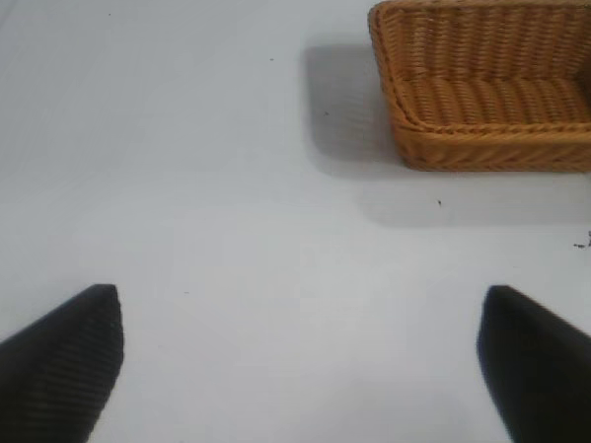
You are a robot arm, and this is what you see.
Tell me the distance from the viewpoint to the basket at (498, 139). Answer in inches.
14.4 inches

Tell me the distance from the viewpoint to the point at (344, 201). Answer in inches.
16.3 inches

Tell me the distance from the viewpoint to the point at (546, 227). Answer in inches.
15.9 inches

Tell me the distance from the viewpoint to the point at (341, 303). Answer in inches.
14.3 inches

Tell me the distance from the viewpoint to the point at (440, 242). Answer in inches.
15.5 inches

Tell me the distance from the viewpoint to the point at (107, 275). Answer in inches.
14.7 inches

